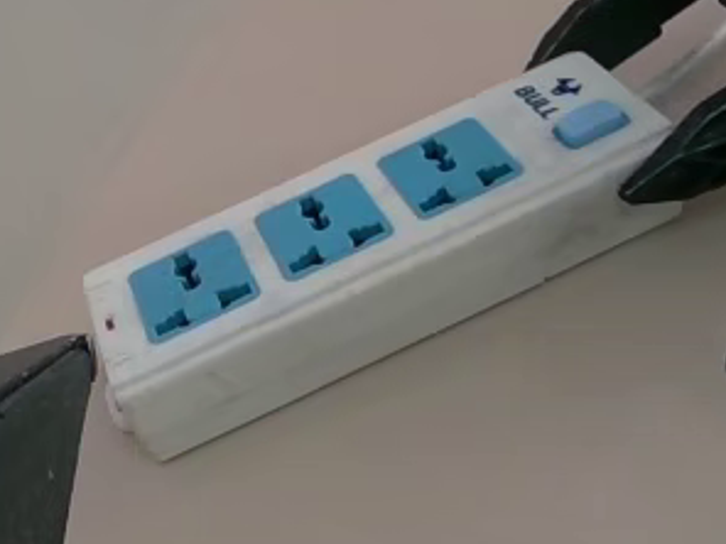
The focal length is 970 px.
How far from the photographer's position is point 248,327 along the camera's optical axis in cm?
25.5

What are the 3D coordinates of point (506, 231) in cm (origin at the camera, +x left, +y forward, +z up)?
(-3.9, 26.7, 1.1)

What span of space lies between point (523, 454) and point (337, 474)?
0.05 metres

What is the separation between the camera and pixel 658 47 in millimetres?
360

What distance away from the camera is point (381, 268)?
261mm

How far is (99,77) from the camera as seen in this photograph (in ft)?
1.52

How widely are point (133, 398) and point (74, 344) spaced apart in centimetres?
15.7

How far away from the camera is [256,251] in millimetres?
276

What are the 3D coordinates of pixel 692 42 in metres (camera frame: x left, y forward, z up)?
(-0.120, 0.357, 0.083)

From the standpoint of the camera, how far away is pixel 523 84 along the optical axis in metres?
0.31

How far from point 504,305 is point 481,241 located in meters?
0.03

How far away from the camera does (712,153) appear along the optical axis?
0.26m

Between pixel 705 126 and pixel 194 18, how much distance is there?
0.987 ft

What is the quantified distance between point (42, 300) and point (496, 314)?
0.16 metres

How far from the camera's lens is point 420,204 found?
0.900 ft

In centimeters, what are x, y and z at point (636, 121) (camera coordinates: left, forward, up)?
(-7.8, 28.0, 4.3)

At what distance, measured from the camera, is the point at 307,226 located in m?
0.28

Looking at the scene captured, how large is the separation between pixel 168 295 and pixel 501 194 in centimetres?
9.8
